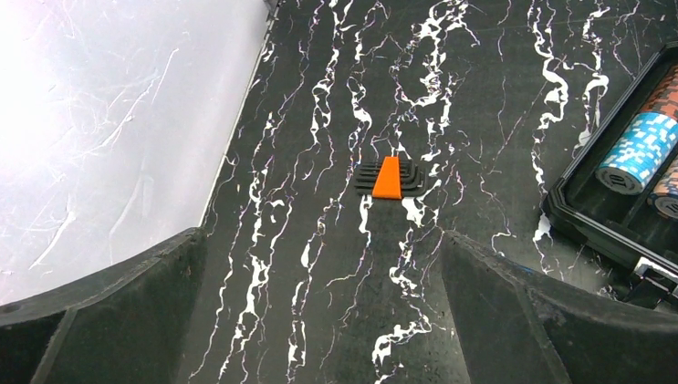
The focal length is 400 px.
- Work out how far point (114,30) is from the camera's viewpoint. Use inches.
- About 15.5 inches from the camera.
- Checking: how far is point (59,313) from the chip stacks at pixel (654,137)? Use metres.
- 0.436 metres or so.
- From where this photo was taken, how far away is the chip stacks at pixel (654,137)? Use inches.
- About 13.7 inches from the camera.
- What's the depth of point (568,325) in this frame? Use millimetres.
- Roughly 72 millimetres.
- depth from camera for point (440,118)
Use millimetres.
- 466 millimetres from the camera.
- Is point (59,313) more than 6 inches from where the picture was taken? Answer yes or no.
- no
